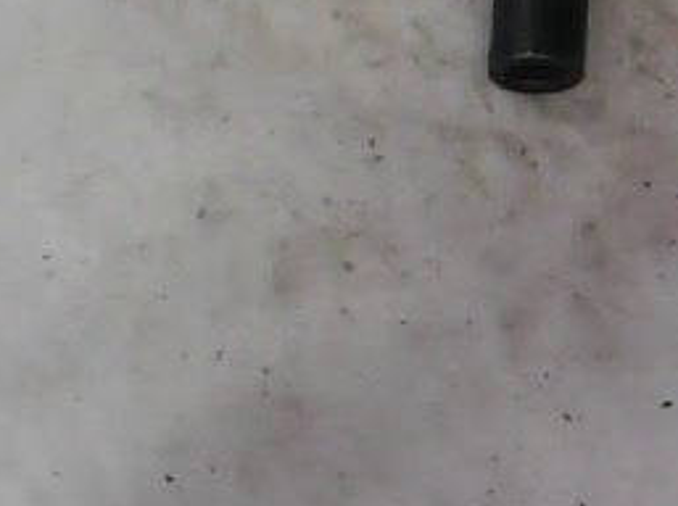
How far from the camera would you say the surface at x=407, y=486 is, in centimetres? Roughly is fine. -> around 24 centimeters
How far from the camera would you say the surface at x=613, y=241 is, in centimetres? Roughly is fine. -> around 25 centimeters
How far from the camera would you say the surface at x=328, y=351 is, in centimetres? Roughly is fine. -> around 24 centimeters
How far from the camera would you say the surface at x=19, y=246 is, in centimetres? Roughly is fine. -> around 24 centimeters
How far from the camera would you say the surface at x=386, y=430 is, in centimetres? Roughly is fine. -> around 24 centimeters
